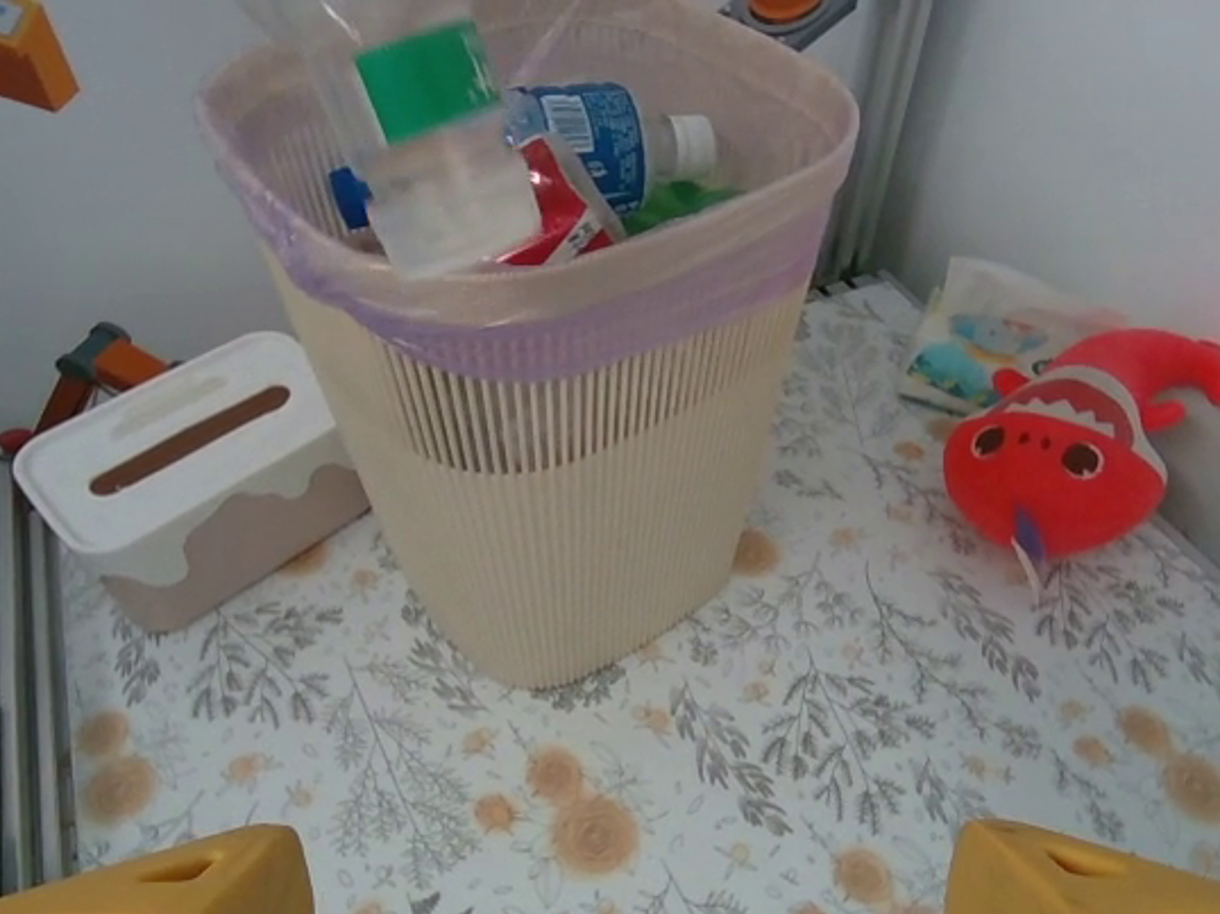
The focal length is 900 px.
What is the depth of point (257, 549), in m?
0.567
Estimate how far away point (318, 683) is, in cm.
53.9
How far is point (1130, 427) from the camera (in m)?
0.555
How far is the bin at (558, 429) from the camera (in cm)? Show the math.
Real size ≈ 24.8 cm
Opposite edges: (330, 404), (847, 170)
Size in the image = √((847 − 330)² + (404 − 170)²) = 567 px
Distance from the camera = focal length × real size / size in the image = 900 × 24.8 / 567 = 39.4 cm
